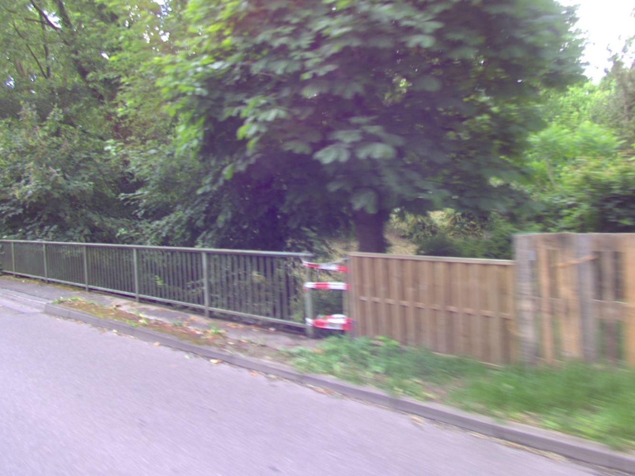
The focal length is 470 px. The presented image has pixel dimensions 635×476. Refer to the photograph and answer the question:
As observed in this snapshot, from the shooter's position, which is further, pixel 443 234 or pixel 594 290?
pixel 443 234

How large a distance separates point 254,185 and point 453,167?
4.26 meters

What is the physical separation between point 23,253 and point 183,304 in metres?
5.93

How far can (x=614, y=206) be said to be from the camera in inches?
287

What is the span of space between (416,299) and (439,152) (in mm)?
11821

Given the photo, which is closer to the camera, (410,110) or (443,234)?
(410,110)

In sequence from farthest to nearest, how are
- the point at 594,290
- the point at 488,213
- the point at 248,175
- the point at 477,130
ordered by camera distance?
the point at 248,175, the point at 477,130, the point at 488,213, the point at 594,290

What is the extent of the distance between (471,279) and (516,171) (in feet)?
6.41

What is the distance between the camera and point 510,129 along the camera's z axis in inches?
227

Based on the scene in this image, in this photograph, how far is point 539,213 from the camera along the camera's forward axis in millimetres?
6133

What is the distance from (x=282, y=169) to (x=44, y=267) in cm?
753

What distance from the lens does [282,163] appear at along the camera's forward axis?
248 inches

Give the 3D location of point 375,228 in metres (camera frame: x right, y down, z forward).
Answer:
(0.78, -0.13, 6.34)

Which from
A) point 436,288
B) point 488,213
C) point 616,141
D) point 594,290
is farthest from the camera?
point 616,141

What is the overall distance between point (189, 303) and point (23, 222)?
6.03m

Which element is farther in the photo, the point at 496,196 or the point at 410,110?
the point at 496,196

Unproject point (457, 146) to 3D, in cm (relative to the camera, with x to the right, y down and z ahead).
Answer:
(165, -106, 562)

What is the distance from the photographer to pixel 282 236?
8.92 meters

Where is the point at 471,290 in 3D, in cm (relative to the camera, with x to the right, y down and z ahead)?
(143, 47, 445)

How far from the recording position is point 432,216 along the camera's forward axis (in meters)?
6.60

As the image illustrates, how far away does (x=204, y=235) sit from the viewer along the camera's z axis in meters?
8.74

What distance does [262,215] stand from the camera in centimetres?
729

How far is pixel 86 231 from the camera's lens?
1305 cm
